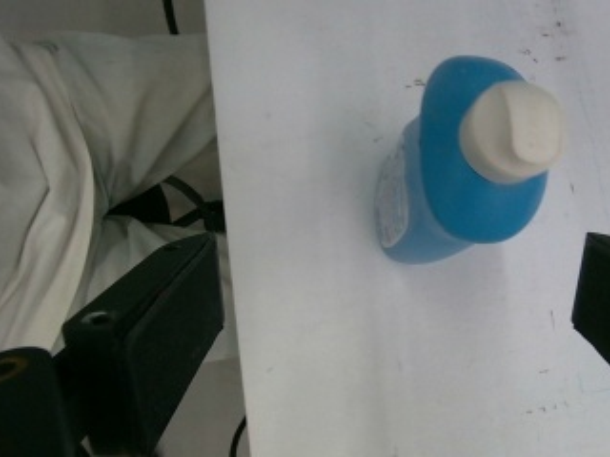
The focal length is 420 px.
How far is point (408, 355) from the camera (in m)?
0.309
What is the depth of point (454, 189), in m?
0.153
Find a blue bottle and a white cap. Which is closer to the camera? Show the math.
Blue bottle: at (462, 176), depth ≈ 15.0 cm
White cap: at (513, 130), depth ≈ 12.5 cm
Depths: 12.5 < 15.0
Closer to the camera: white cap
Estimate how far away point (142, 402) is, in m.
0.065
